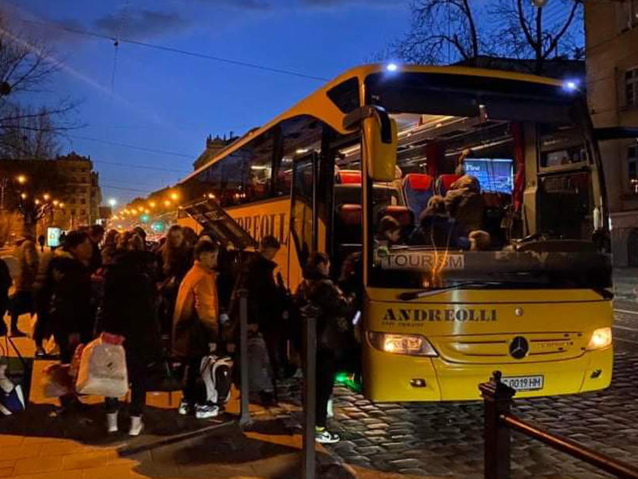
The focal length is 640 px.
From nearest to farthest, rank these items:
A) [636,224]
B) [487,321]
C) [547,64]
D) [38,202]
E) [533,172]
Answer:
1. [487,321]
2. [533,172]
3. [636,224]
4. [547,64]
5. [38,202]

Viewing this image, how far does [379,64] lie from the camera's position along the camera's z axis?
239 inches

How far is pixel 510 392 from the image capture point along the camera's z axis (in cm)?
289

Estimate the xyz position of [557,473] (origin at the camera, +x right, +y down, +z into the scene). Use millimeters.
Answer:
(1870, 1838, 5069)

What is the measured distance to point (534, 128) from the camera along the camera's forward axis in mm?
6648

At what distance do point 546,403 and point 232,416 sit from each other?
3.47 m

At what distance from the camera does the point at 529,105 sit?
21.1 feet

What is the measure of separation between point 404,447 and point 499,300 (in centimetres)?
156

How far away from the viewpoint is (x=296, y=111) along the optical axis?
7913 millimetres

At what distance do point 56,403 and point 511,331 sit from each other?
15.7ft

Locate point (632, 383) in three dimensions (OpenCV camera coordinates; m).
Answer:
(3.80, 1.75, 7.88)

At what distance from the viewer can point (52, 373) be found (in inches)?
242

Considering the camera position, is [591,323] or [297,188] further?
[297,188]

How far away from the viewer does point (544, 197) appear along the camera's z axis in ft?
21.4

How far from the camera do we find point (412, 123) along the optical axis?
6908 mm

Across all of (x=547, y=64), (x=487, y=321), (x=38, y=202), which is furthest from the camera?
(x=38, y=202)

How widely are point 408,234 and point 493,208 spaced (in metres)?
1.09

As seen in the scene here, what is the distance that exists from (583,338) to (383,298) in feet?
6.30

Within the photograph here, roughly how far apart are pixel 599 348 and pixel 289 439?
297cm

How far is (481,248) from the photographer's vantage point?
18.8 feet

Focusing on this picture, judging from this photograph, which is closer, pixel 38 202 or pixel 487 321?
pixel 487 321

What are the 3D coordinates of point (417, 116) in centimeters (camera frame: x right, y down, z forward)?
(103, -128, 668)

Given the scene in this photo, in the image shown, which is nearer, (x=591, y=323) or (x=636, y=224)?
(x=591, y=323)
